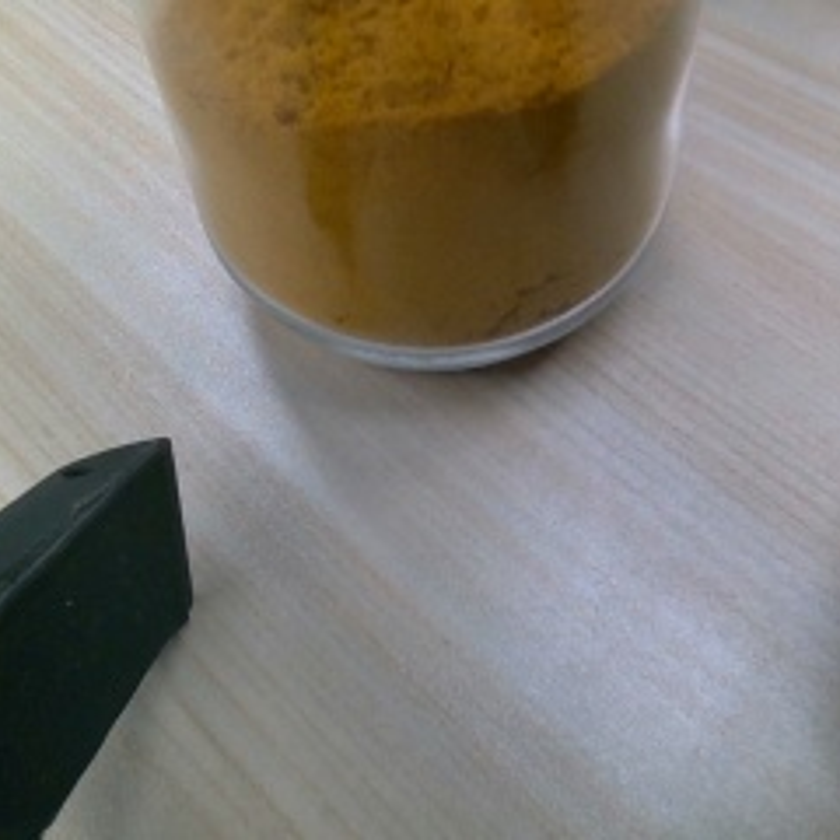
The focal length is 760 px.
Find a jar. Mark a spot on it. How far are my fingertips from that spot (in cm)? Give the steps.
Where the fingertips would meet: at (545, 463), depth ≈ 11.2 cm
Jar: at (418, 176), depth ≈ 10.4 cm
Ahead = object depth − fingertip depth = 10.4 − 11.2 = -0.8 cm
Right of the fingertips ≈ -1.8 cm
Down from the fingertips ≈ -4.0 cm
Distance = √(ahead² + right² + down²) = √((-0.8)² + (-1.8)² + (-4.0)²) = 4.5 cm
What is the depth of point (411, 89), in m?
0.093
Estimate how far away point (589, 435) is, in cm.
14.3
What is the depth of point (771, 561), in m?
0.132
